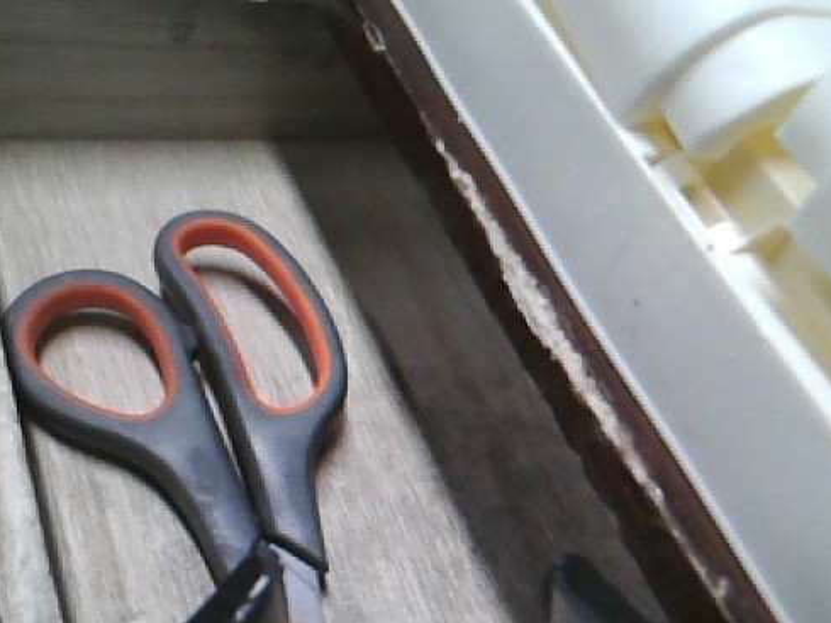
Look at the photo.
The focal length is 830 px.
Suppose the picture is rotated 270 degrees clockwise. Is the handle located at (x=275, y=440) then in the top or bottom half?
Bottom

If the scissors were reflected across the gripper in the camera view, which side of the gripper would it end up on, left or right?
Right

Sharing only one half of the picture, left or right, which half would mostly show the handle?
Left

